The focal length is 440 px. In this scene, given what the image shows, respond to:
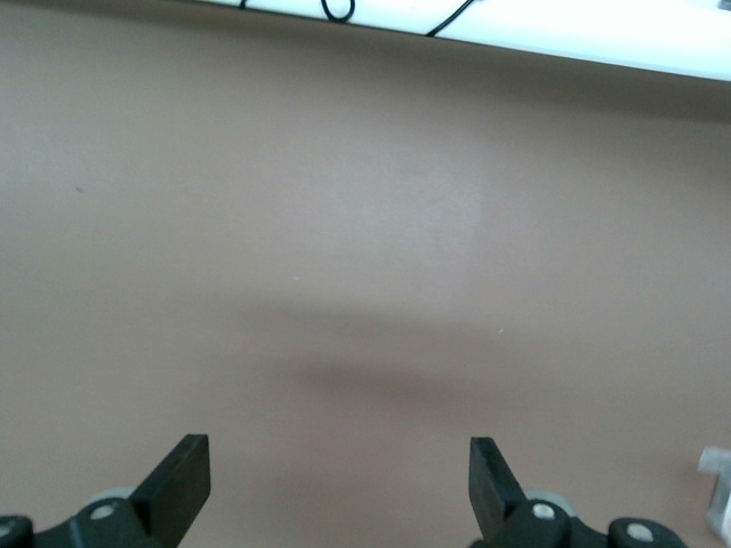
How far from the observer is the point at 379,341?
1.920 feet

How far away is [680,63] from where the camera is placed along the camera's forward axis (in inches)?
21.12

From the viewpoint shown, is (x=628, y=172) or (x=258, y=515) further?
(x=258, y=515)

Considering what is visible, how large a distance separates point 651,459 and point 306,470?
1.513 ft

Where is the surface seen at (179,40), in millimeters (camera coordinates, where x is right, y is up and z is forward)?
(-243, 307, 565)

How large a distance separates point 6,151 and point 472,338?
667 millimetres

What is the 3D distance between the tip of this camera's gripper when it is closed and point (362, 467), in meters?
0.477

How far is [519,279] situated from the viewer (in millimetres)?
571

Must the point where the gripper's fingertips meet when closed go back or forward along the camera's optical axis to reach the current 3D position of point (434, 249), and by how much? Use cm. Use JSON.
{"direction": "forward", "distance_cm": 40.8}

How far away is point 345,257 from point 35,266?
1.389 feet

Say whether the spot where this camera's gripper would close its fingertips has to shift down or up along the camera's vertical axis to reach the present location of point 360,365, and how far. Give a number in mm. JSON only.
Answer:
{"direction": "down", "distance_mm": 53}

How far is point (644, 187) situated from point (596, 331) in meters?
0.192

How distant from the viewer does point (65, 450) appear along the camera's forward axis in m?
0.617

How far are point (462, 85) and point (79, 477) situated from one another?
746 millimetres

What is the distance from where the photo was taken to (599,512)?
1.937ft

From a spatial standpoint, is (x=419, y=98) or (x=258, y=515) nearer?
(x=419, y=98)

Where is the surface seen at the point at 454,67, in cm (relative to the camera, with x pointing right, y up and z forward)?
(10.7, 26.5, 55.2)

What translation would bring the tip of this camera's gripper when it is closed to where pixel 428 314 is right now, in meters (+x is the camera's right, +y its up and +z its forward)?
(0.088, 0.016, 0.415)

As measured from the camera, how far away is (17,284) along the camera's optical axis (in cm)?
60.0

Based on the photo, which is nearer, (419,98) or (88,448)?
(419,98)

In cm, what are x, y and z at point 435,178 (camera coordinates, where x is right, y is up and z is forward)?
(8.5, 12.8, 56.5)

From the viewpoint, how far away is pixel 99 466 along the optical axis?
0.617 metres

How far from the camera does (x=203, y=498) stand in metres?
0.145

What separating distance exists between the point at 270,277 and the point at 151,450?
0.974 ft

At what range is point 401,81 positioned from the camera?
0.557 meters
